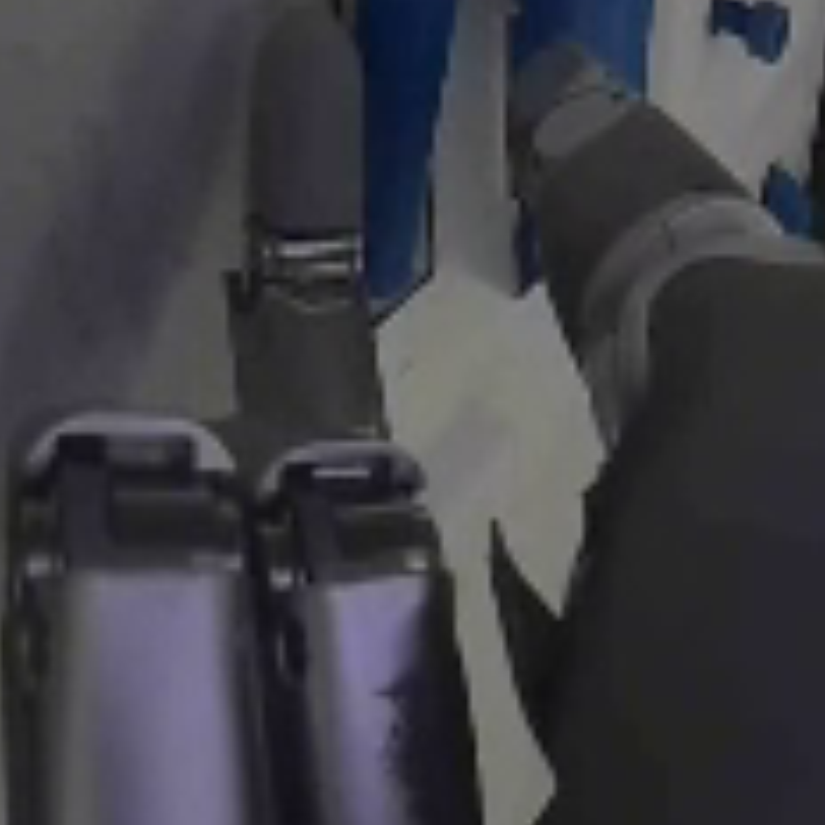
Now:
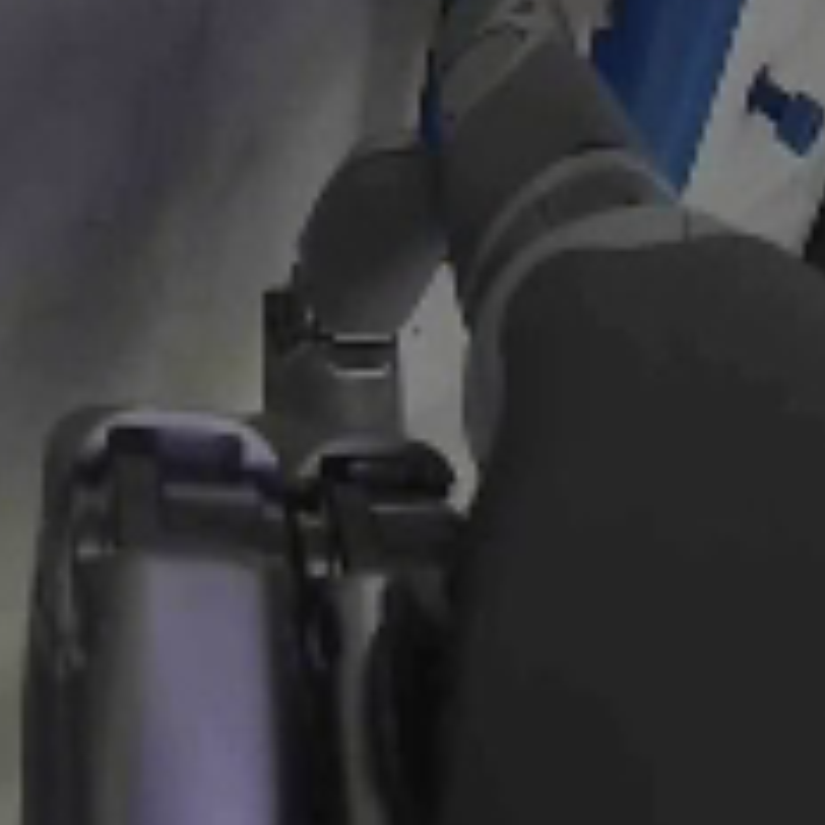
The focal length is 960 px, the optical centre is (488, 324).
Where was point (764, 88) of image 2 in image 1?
[724, 7]
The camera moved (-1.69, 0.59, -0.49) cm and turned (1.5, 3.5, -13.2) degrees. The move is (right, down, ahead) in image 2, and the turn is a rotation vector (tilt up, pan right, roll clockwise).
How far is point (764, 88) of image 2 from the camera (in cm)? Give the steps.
Match in image 1: (724, 7)
Lens distortion: too large to triangulate
Estimated depth ≈ 29.9 cm
